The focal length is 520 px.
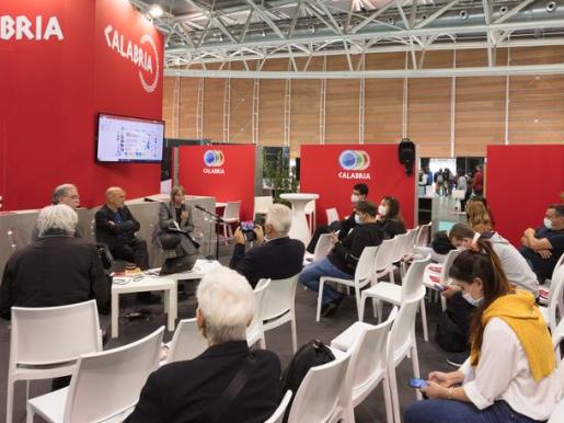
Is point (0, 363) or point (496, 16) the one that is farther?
point (496, 16)

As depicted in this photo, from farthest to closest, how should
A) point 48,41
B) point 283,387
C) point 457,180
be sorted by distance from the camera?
point 457,180
point 48,41
point 283,387

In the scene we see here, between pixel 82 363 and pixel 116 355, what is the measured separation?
0.47ft

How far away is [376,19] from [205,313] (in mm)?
11850

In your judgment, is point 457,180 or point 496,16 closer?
point 496,16

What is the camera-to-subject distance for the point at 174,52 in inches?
558

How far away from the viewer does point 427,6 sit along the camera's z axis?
11.7m

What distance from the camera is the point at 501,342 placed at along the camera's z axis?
2059 mm

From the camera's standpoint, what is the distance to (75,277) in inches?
128

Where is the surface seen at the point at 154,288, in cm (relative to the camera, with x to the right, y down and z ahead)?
(-110, 67, 455)

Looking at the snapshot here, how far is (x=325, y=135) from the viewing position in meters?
16.8

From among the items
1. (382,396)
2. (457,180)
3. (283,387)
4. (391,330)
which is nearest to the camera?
(283,387)

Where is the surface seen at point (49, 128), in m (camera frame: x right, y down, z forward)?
(-2.83, -1.00, 6.52)

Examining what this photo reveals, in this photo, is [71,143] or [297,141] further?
[297,141]

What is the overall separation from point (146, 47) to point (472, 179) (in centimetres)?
947

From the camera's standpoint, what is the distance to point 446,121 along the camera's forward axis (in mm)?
15140

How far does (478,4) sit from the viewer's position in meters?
10.9

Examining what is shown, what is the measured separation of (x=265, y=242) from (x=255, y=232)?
687 millimetres

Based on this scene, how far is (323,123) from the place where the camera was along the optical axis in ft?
55.1

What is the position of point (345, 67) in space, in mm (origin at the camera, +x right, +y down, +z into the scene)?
(2009, -4518, 16522)

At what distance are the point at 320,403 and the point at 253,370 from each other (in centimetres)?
62

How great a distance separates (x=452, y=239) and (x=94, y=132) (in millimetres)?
4562

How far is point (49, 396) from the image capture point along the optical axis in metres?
2.53
